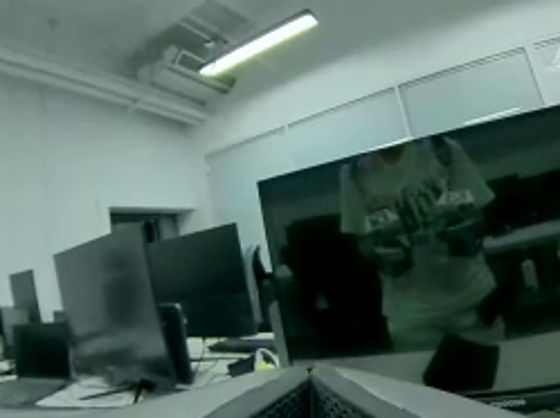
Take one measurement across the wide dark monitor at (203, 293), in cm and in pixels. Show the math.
True size ≈ 34.7 cm
Opposite edges: (190, 235), (213, 336)
Apparent size = √((213 − 190)² + (336 − 235)²) = 104 px
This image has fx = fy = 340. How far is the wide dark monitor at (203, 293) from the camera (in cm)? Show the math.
Depth = focal length × true size ÷ apparent size = 340 × 34.7 ÷ 104 = 113.4 cm
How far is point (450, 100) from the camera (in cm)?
272.7
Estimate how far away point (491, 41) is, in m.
2.544
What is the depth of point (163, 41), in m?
3.287
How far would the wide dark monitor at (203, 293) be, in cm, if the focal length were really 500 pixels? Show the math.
Depth = focal length × true size ÷ apparent size = 500 × 34.7 ÷ 104 = 166.8 cm
